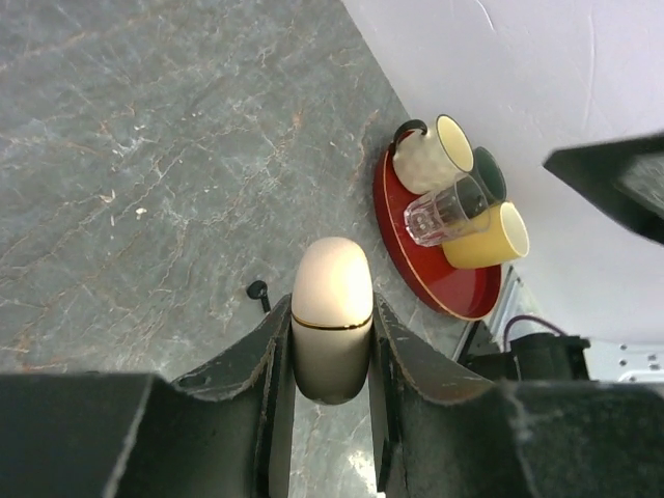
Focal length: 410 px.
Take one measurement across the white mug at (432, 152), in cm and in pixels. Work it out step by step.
Physical size ≈ 11.3 cm
Edge pixels: (394, 162), (469, 144)
Size in pixels = √((469 − 394)² + (162 − 144)²) = 77 px
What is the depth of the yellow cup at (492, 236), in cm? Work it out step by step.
Physical size ≈ 11.8 cm
Edge pixels: (446, 254), (524, 225)
Size in pixels = √((524 − 446)² + (254 − 225)²) = 83 px
Depth = focal length × physical size ÷ size in pixels = 410 × 11.8 ÷ 83 = 58.3 cm
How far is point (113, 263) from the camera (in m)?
0.29
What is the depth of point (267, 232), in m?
0.40
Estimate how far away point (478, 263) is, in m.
0.59
